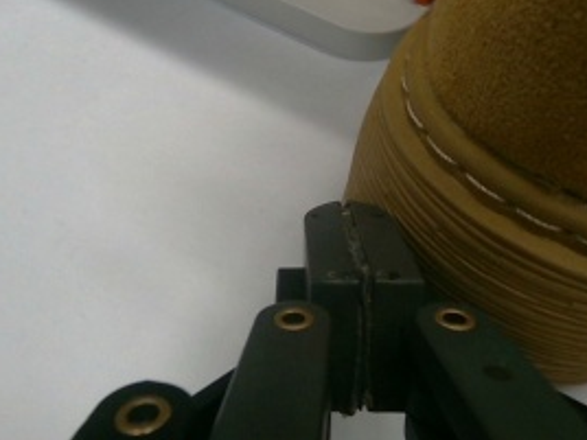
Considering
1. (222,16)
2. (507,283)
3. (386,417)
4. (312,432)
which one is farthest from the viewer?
(222,16)

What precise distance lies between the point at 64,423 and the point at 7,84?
121 mm

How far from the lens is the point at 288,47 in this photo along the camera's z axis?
0.179m

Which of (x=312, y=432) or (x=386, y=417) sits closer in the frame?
(x=312, y=432)

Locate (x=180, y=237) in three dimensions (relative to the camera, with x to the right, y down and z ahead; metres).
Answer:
(-0.031, 0.005, 0.133)

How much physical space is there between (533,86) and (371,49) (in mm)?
109

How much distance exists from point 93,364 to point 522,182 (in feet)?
0.329

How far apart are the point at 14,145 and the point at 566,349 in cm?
15.8

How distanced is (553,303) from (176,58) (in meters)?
0.151

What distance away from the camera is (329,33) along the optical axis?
0.565 ft

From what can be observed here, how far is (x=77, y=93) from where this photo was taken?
164 mm

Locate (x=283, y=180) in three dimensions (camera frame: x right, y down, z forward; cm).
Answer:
(-0.3, -1.2, 14.4)

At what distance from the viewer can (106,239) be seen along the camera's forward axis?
132 millimetres

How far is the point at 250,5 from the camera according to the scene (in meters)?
0.185

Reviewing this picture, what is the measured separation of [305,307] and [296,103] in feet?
0.343

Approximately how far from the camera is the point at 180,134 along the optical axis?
0.505 feet

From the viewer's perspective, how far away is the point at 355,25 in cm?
16.9

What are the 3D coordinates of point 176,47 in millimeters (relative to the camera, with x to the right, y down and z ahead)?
(-44, -65, 178)

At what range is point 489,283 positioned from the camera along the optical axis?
74 mm

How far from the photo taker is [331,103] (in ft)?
0.532

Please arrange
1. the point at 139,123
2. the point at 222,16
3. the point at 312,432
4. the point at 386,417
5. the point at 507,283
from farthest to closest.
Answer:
the point at 222,16
the point at 139,123
the point at 386,417
the point at 507,283
the point at 312,432

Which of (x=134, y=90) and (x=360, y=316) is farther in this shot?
(x=134, y=90)
